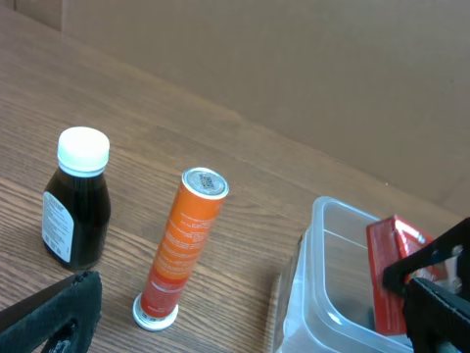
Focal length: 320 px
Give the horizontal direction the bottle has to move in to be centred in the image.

Right.

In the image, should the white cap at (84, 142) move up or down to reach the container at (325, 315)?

Down.

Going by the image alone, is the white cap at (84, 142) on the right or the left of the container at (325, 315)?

Left.

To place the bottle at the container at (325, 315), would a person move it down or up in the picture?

Down.

